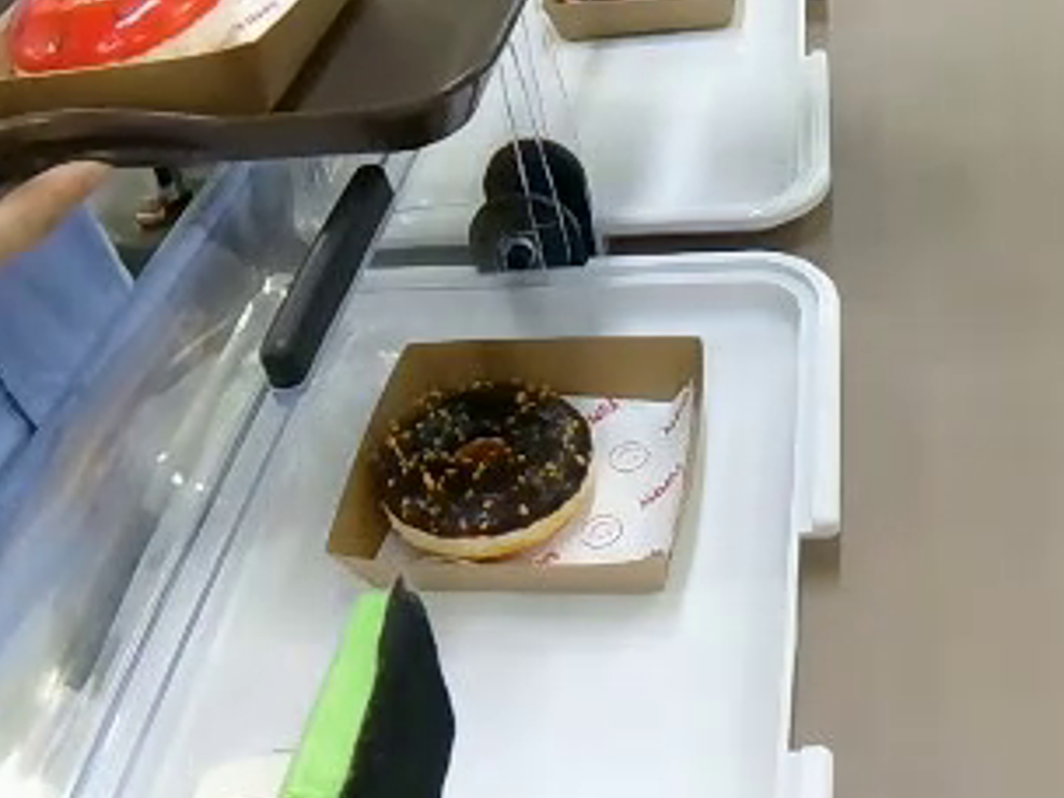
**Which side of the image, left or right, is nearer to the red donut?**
left

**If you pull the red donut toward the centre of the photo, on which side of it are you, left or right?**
right

